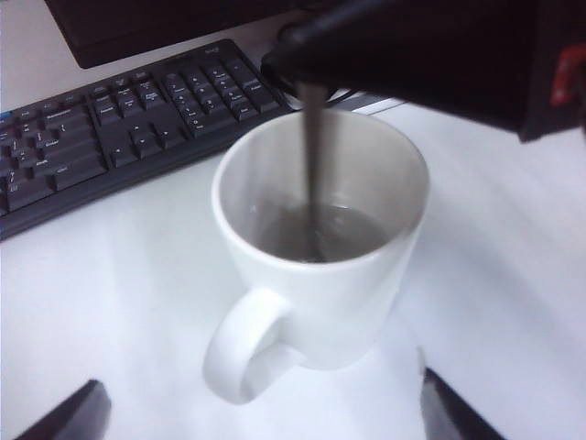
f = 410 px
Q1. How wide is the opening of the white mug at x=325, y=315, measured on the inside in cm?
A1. about 8 cm

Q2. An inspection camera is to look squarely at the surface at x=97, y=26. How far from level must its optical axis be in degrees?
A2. about 0 degrees

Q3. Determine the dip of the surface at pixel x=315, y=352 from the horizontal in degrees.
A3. about 86 degrees

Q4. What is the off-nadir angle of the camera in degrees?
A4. about 37 degrees

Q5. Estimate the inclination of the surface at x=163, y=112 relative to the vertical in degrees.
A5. about 89 degrees

